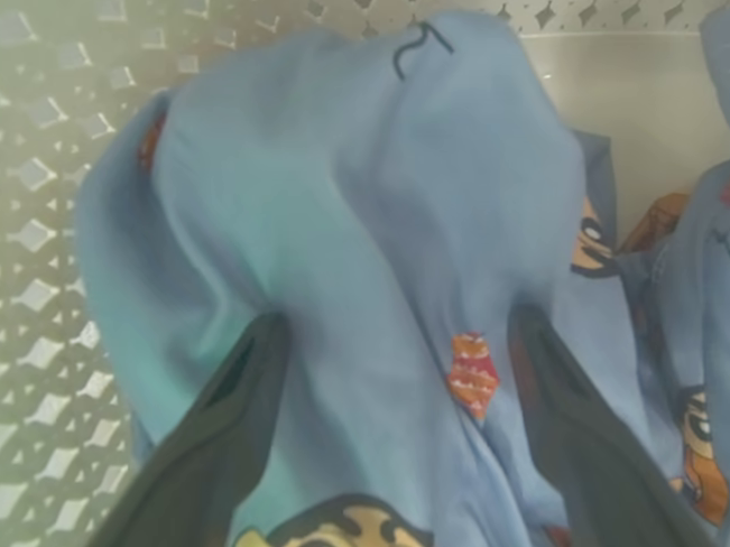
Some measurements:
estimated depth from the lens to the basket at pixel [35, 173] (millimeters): 129
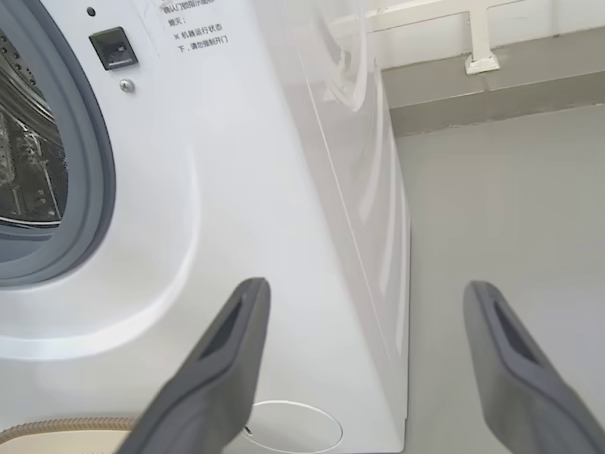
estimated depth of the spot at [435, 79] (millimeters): 1059
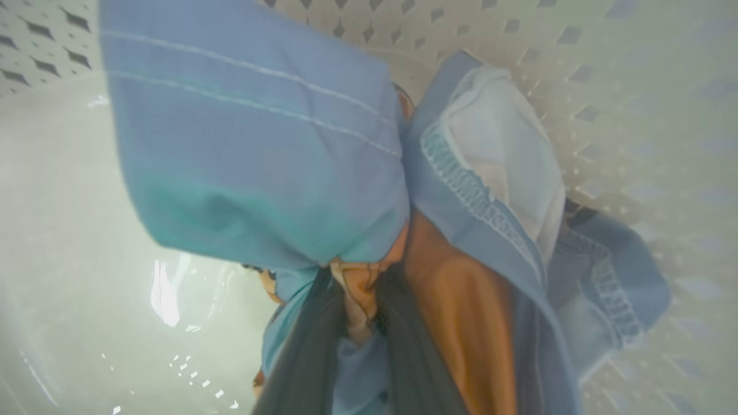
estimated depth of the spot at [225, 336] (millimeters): 155
